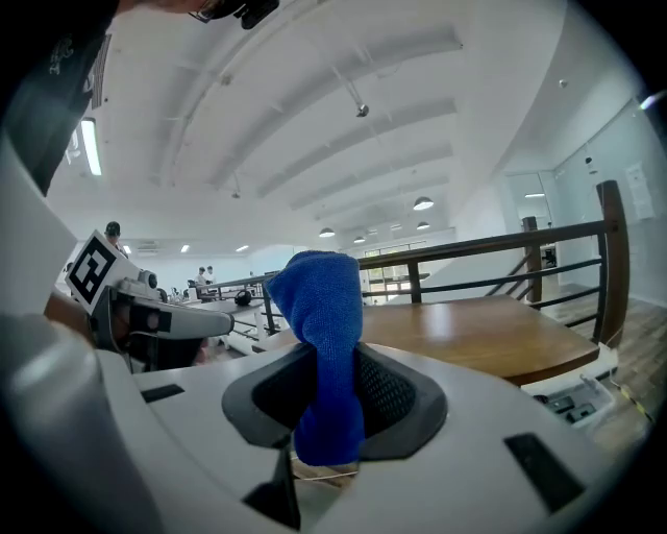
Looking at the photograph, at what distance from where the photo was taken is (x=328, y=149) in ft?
10.203

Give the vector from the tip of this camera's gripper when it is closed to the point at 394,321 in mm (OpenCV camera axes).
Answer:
(248, 166, 490)

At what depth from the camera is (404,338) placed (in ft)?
1.456

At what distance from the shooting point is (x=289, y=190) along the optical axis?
4.344m

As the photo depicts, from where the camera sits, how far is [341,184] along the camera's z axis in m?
4.466

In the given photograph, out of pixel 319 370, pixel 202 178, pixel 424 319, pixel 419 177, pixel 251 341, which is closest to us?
pixel 319 370

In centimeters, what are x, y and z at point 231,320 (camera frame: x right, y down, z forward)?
(-10.7, 5.5, 14.3)

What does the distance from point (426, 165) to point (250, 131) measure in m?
4.315

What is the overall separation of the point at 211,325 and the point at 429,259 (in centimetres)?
92.5

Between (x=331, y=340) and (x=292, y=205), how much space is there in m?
5.758

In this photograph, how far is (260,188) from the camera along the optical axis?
13.149 feet

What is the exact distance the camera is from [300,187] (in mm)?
4333

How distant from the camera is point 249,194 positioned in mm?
4031

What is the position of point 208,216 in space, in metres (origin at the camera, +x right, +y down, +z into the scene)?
(-4.015, -1.629, 4.148)

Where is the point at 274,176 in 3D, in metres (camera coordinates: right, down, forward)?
(-1.597, -2.414, 3.732)

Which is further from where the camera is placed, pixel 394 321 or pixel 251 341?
pixel 251 341

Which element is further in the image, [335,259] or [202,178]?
[202,178]

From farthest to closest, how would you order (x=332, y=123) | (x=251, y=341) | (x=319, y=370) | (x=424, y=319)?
(x=332, y=123)
(x=251, y=341)
(x=424, y=319)
(x=319, y=370)

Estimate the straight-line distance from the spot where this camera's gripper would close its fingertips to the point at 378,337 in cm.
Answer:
44.4

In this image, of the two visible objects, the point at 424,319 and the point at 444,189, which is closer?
the point at 424,319

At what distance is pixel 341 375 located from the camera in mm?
86

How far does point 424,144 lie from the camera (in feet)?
9.476

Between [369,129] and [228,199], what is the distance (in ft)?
13.217

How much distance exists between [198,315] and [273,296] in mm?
89

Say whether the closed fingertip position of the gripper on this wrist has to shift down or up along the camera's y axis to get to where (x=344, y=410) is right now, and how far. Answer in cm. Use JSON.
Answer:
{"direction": "down", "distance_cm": 4.1}

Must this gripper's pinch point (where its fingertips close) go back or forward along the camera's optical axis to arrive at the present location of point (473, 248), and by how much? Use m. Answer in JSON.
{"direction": "forward", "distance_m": 0.552}

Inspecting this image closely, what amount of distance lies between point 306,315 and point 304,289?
1.7 centimetres
